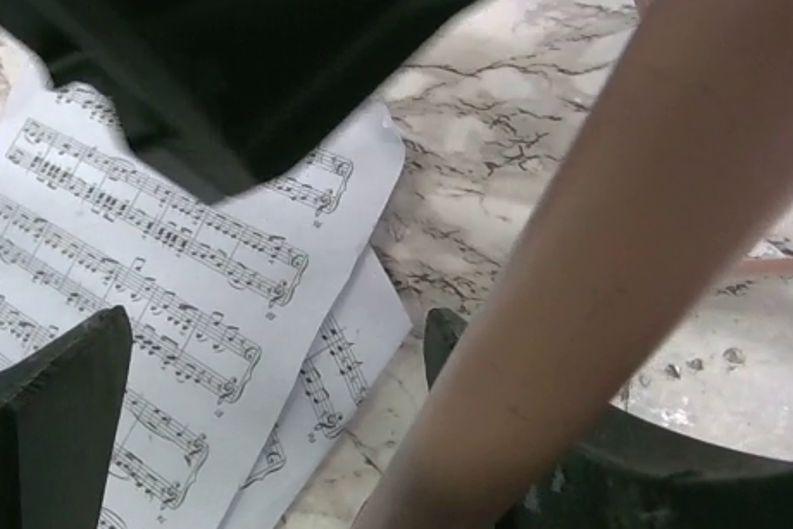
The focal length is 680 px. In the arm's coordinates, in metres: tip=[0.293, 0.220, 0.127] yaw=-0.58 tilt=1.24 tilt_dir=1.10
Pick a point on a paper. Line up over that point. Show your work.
Paper: pixel (62, 231)
Spot straight below the gripper: (377, 385)
Gap right in the picture ≈ -0.147 m
Gap up in the picture ≈ 0.080 m
Picture right, in the arm's axes = (cos(yaw), sin(yaw)) = (cos(-0.58), sin(-0.58)) = (0.836, -0.548)
Picture up, in the arm's axes = (-sin(yaw), cos(yaw)) = (0.548, 0.836)
Move = gap right × picture right + gap up × picture up = -0.147 × (0.836, -0.548) + 0.080 × (0.548, 0.836) = (-0.079, 0.147) m
Target = tip + move = (0.293, 0.220) + (-0.079, 0.147) = (0.214, 0.367) m
Distance to move = √((-0.079)² + 0.147²) = 0.167 m
Already lined up (within 0.02 m)? 0.167 ≥ 0.02, so no
